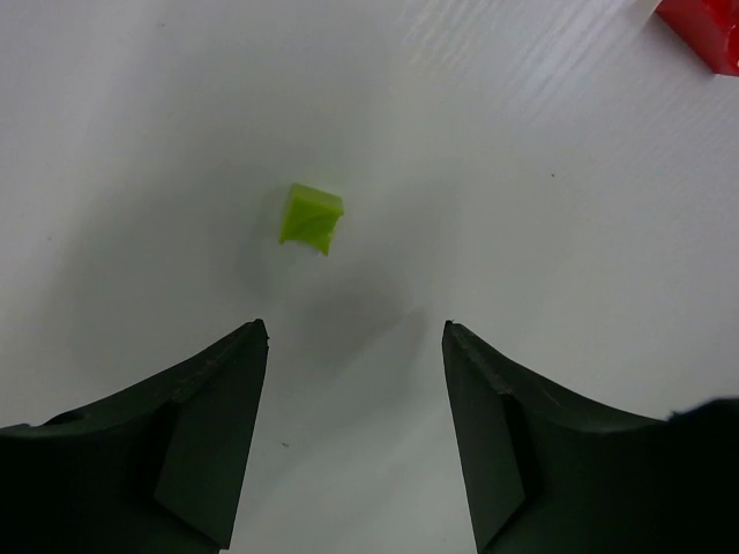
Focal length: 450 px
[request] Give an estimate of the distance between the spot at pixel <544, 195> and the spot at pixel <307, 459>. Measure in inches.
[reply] 5.9
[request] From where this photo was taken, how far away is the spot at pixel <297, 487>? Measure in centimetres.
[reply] 21.2
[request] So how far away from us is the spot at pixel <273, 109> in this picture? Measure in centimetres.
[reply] 12.8
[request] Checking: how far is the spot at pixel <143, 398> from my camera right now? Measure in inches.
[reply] 3.4
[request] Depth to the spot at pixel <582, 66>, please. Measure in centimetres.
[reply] 13.2
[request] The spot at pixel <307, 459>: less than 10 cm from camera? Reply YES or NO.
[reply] NO.
